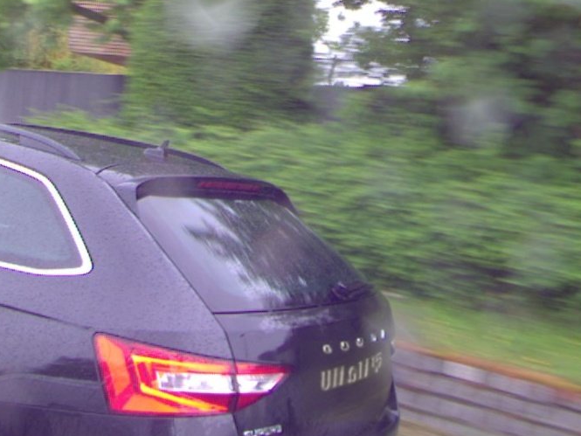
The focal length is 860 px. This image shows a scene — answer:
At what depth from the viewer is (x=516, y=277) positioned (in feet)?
21.9

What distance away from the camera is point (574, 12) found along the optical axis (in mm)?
6646

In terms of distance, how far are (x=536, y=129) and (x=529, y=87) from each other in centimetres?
35

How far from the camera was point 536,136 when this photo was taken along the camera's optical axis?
7.66 meters

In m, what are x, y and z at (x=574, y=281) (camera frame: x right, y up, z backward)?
(1.96, -0.42, -6.14)

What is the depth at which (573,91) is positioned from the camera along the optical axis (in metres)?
7.57

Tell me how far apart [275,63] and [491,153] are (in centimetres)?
291

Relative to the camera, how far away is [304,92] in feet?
29.9

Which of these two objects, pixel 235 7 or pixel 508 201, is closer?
pixel 508 201

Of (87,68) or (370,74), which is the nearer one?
(370,74)

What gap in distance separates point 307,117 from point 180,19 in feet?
5.52

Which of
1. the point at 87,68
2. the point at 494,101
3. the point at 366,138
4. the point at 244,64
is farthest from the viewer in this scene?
the point at 87,68

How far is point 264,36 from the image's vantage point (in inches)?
347

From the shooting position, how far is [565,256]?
6.15m

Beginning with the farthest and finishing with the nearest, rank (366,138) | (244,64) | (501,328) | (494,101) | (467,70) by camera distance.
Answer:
(244,64)
(366,138)
(494,101)
(467,70)
(501,328)

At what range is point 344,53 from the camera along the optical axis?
303 inches

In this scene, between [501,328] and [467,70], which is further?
[467,70]

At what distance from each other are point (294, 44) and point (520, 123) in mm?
2594

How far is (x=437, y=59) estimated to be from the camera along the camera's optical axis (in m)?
7.84

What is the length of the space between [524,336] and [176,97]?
454cm

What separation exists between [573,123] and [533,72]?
2.71ft

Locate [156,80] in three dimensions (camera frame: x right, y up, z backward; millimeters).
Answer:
(-1438, 1418, -9081)

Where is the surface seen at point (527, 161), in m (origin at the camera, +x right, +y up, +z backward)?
(2.00, 0.47, -7.41)
